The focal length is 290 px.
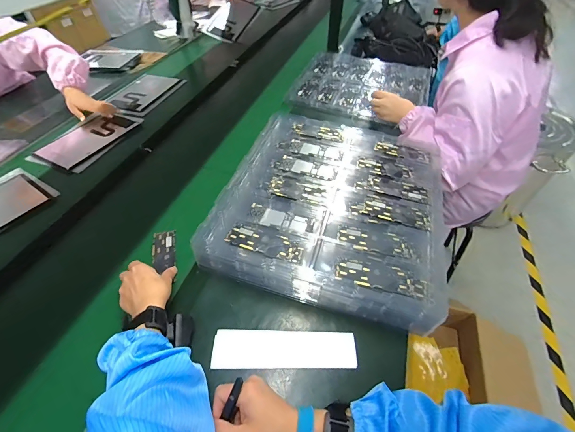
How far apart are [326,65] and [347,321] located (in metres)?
0.98

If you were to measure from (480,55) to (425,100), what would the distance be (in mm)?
370

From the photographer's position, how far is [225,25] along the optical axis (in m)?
1.35

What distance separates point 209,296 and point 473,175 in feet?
2.43

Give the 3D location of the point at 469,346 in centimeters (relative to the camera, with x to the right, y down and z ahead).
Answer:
(66.4, 47.6, 106.4)

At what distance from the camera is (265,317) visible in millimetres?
488

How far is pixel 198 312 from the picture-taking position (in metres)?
0.49

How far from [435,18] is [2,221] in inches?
103.08

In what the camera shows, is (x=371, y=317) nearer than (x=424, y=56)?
Yes

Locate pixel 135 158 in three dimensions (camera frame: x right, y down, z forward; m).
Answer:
(-0.404, -0.153, 0.777)

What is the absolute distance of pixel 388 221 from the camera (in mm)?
543

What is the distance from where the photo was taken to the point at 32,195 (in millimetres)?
680

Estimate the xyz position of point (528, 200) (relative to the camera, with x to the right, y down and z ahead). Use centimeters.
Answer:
(122.1, -7.7, 147.7)

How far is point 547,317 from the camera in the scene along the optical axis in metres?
1.28

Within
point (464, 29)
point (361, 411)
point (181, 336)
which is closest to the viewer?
point (361, 411)

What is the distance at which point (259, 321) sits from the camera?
0.48 m

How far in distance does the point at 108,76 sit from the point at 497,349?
1.86 metres

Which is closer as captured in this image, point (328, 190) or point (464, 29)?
point (328, 190)

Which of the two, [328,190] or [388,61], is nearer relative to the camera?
[328,190]

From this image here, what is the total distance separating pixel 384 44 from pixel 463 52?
591mm

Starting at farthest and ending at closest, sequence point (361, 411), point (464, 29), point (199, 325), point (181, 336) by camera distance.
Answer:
point (464, 29) → point (199, 325) → point (181, 336) → point (361, 411)

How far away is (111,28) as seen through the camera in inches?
85.94

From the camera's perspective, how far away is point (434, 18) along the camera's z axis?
2092 mm
